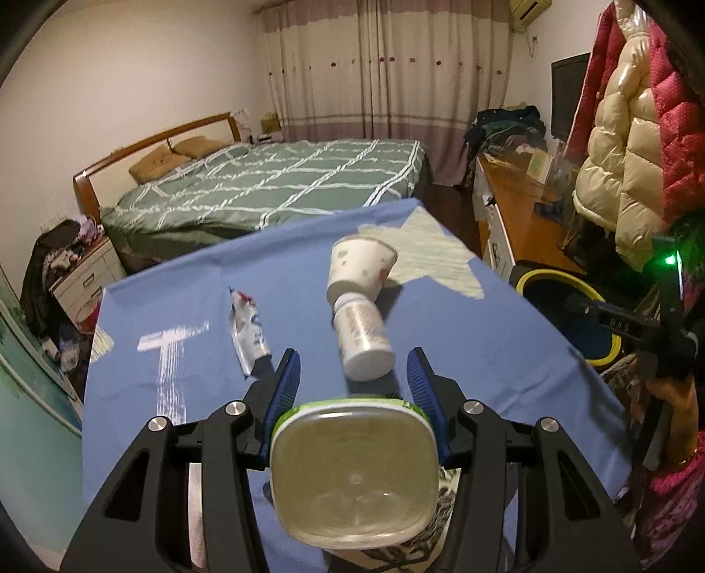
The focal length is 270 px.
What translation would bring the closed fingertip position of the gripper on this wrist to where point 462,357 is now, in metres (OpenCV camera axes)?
(0.116, 0.034, 0.125)

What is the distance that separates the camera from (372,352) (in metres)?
0.218

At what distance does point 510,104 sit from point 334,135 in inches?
81.76

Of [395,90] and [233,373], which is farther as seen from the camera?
[395,90]

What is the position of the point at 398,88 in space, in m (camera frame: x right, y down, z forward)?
(0.521, -2.162, 2.288)

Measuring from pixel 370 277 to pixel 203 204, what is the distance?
1.230 meters

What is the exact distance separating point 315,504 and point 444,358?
22.2 centimetres

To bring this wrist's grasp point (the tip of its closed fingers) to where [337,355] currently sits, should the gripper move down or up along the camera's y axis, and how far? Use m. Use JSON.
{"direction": "down", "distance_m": 0.031}

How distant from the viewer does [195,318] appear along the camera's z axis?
0.317 m

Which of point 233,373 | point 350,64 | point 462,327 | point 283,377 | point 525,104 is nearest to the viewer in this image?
point 283,377

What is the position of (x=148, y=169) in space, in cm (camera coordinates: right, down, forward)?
(-162.2, -97.1, 157.6)

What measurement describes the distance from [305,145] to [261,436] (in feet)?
7.738

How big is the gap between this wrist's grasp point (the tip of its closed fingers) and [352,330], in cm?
10.5

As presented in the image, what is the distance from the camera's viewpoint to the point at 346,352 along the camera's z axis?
222 mm

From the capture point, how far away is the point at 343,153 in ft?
5.640

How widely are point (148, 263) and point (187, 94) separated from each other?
1.901 metres

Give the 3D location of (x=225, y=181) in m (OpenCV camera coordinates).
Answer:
(-0.769, -0.671, 1.454)

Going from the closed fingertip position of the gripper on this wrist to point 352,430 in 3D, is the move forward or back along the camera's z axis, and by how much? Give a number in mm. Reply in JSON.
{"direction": "back", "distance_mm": 58}

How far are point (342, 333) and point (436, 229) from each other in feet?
0.962

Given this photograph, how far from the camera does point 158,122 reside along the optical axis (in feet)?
5.408

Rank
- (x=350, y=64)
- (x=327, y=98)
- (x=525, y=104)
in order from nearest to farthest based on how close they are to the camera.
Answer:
(x=525, y=104) → (x=350, y=64) → (x=327, y=98)

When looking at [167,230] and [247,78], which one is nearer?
[167,230]

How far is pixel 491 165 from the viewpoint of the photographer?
1515mm

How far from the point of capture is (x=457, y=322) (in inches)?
11.53

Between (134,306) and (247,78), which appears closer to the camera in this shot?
(134,306)

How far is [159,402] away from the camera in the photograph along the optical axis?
22.1 cm

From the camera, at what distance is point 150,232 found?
3.657ft
